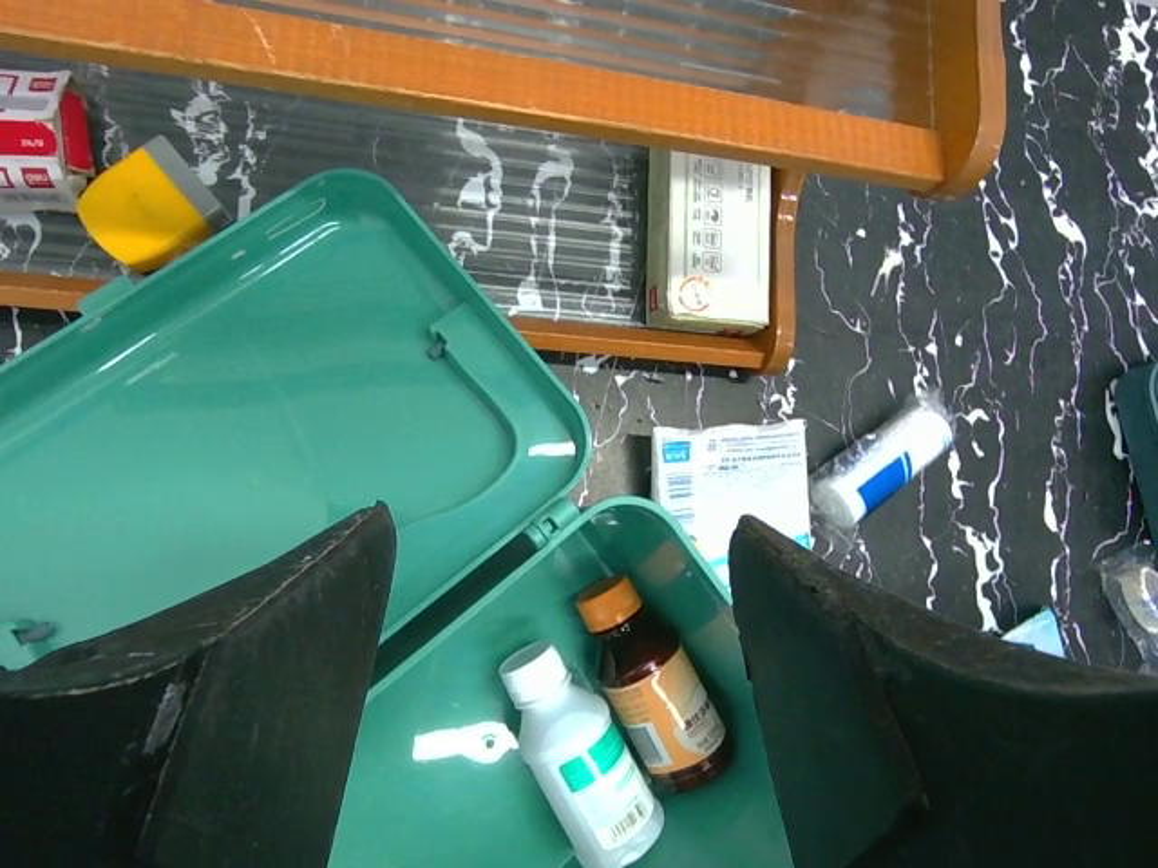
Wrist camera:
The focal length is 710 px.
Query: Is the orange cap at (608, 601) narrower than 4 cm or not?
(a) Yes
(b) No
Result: (a) Yes
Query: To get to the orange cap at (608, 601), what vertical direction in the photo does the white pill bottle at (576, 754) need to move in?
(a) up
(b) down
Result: (a) up
